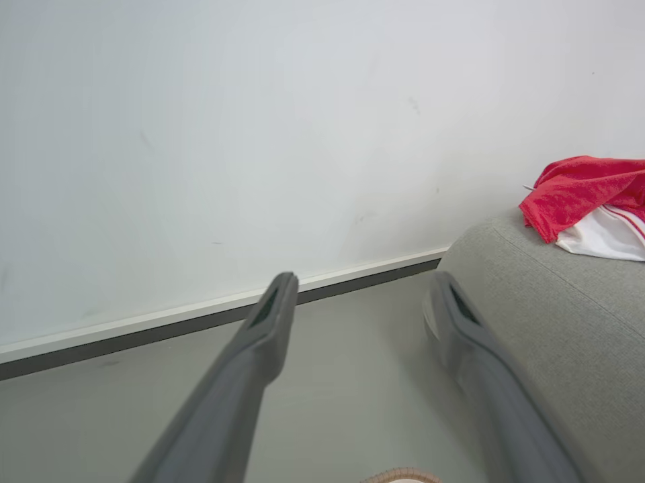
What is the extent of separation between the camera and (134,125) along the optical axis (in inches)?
17.35

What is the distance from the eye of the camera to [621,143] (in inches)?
38.94

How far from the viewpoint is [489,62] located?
606mm

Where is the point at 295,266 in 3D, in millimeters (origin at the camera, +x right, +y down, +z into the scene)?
(-54, 54, 698)

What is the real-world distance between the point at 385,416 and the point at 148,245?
48.9cm

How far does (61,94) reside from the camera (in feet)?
1.29

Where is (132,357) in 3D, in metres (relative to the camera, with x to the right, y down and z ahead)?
(-0.341, 0.210, 0.611)

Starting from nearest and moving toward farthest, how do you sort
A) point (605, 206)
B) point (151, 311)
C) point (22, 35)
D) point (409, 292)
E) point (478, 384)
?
1. point (478, 384)
2. point (22, 35)
3. point (605, 206)
4. point (151, 311)
5. point (409, 292)

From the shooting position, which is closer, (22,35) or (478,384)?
(478,384)

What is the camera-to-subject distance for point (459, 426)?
55.3 cm

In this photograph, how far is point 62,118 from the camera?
0.41m

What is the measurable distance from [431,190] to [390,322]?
32.0 cm

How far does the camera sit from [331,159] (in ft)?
1.93

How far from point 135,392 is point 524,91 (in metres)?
0.96

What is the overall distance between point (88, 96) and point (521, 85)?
0.76 meters

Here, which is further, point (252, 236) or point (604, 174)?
point (252, 236)

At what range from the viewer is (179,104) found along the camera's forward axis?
0.45 m

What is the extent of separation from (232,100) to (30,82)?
216 mm

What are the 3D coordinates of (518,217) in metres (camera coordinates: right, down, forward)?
(0.312, -0.038, 0.494)

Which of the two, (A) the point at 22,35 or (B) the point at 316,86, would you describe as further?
(B) the point at 316,86

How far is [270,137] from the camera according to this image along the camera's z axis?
20.55 inches

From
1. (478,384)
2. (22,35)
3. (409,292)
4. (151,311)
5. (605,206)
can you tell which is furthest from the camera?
(409,292)

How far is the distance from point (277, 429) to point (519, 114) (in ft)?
2.70
